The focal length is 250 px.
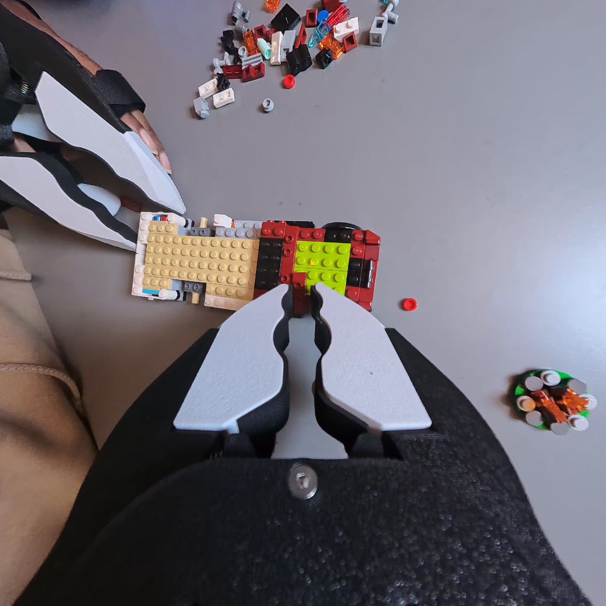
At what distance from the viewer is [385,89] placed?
16.3cm

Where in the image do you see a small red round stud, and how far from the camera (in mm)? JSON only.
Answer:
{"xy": [409, 304], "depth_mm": 157}

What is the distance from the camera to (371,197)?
0.542 ft

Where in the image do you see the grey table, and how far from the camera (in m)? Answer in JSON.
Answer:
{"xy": [459, 164], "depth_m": 0.151}

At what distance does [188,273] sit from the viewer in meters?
0.18

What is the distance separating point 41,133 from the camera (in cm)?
16.6

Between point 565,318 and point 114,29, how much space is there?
412 mm

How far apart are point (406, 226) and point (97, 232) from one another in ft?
0.71

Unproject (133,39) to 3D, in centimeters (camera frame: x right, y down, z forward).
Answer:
(-14.9, -23.1, 22.3)

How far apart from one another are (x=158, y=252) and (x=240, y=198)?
0.07 m

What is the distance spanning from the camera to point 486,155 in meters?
0.15

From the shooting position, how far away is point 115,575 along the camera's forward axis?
0.127 ft

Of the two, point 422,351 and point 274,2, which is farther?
point 274,2

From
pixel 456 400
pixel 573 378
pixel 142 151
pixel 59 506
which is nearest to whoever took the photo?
pixel 456 400

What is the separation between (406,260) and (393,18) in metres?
0.15

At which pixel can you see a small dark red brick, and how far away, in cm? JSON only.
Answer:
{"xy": [299, 285], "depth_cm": 15.1}

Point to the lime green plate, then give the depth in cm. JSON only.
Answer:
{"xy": [324, 259], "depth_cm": 14.7}

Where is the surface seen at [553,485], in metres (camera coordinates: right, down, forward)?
(0.134, 0.098, 0.136)

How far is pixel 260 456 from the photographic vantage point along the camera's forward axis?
0.594 feet

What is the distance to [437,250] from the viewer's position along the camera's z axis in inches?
6.06

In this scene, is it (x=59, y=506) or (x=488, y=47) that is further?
(x=59, y=506)
